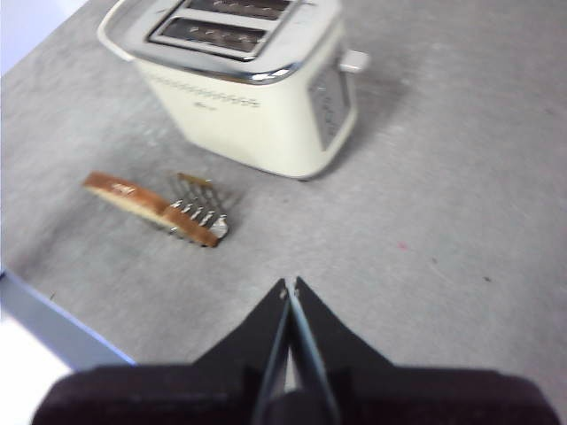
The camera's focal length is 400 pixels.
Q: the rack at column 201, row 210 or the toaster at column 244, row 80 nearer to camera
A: toaster
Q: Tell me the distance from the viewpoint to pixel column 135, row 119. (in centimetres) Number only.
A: 67.3
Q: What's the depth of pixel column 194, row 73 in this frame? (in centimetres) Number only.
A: 41.8
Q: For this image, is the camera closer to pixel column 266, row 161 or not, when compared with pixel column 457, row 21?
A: Yep
